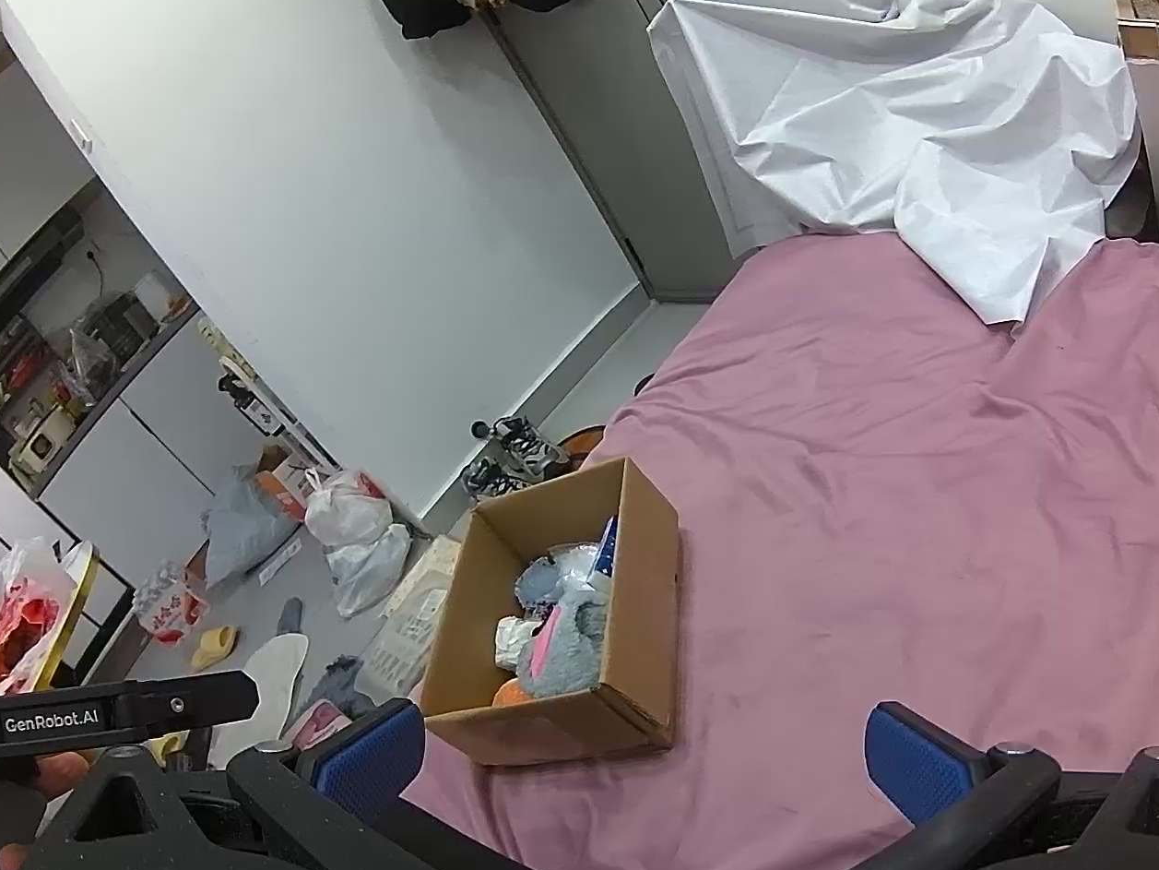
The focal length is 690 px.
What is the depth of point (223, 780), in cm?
7.8
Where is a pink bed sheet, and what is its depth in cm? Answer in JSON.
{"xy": [991, 521], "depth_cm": 41.9}
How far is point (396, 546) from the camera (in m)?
1.520
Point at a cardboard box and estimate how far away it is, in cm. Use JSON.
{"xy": [643, 613], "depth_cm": 45.3}
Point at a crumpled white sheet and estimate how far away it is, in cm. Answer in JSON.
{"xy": [928, 125], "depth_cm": 70.3}
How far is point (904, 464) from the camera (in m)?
0.490
